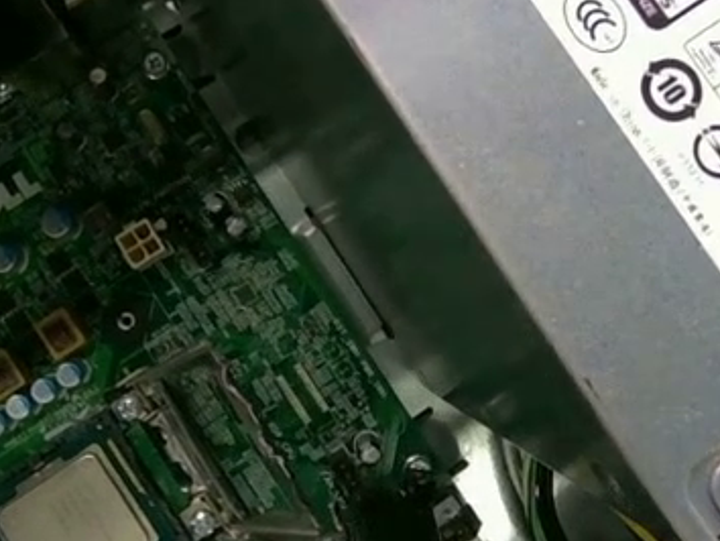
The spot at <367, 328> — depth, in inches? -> 9.0 inches
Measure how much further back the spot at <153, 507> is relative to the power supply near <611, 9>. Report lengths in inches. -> 5.0 inches
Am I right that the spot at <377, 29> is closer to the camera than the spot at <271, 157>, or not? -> yes
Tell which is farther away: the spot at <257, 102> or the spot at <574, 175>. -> the spot at <257, 102>
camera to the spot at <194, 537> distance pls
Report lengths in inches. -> 8.4 inches
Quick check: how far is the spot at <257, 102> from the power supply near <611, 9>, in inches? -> 4.6 inches
